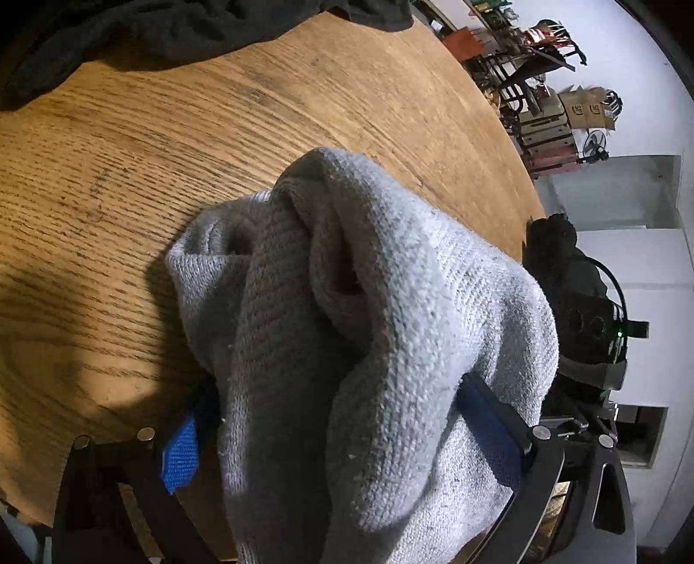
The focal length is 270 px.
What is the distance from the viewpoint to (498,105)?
61.38 inches

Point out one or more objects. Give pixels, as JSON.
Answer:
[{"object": "bundled light grey knitted garment", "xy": [372, 331]}, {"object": "round oak-grain wooden table", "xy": [181, 142]}]

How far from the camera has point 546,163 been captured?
1960 mm

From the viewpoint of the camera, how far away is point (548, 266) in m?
0.463

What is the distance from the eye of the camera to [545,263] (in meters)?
0.469

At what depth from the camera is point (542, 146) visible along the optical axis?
6.398 ft
